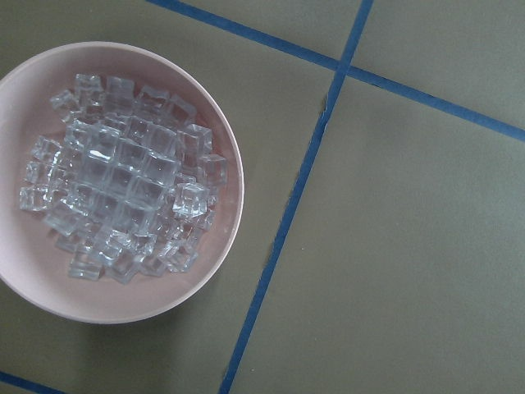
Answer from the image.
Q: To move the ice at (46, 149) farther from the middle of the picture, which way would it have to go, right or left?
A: left
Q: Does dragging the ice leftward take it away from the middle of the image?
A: yes
